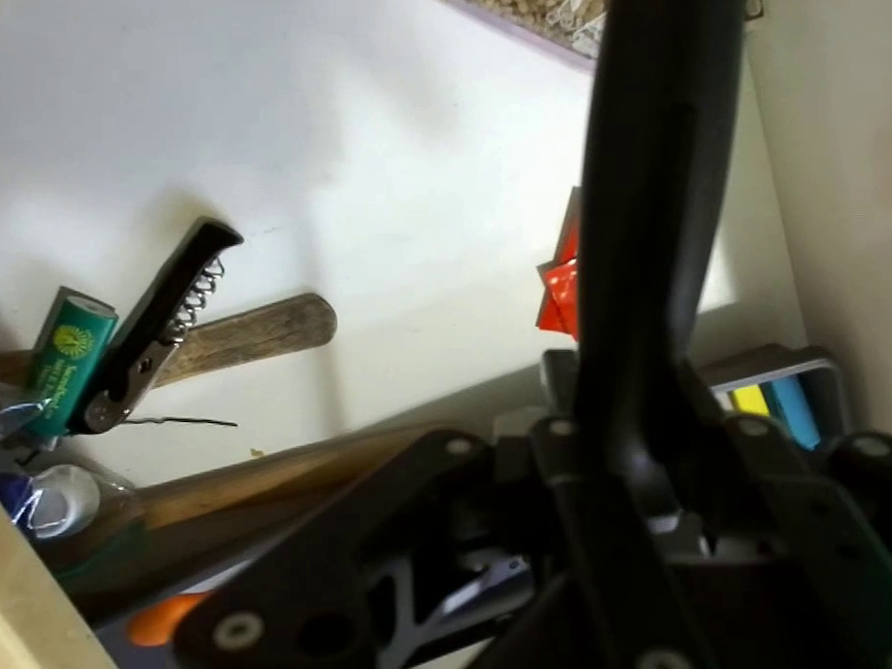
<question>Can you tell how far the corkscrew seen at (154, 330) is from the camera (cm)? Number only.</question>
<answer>35.4</answer>
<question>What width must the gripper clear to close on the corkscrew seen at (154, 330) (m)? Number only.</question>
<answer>0.027</answer>
